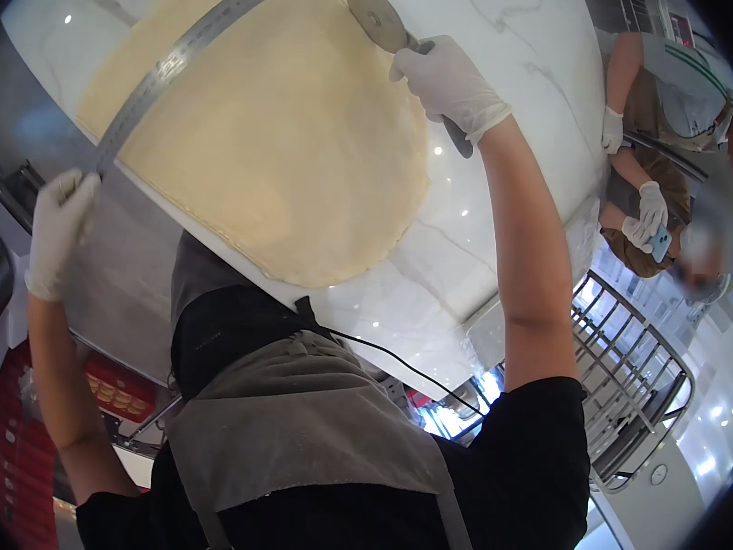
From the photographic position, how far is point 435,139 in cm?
35.2

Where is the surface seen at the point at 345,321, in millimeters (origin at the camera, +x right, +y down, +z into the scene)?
(-36, 82, 494)

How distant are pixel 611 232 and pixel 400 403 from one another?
209.8 centimetres

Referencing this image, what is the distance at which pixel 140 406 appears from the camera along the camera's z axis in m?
1.326

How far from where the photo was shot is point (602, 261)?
5.688 ft

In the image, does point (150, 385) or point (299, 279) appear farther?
point (150, 385)

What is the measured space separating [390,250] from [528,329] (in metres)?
0.238

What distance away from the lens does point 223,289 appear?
0.426 m

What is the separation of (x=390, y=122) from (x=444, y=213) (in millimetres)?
181

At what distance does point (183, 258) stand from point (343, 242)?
1.166 ft

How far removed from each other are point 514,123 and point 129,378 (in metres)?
2.078

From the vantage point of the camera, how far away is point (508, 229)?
0.250m

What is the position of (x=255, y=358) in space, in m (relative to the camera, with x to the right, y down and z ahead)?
(-0.141, 0.108, 0.329)

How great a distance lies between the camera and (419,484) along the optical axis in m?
0.159

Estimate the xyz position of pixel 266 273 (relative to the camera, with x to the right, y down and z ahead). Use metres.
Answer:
(-0.137, -0.002, 0.367)

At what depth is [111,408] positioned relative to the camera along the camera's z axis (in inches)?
45.73

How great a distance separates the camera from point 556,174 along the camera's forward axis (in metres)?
0.505

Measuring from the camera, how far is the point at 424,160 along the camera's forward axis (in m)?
0.362

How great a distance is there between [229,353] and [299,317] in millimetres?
121
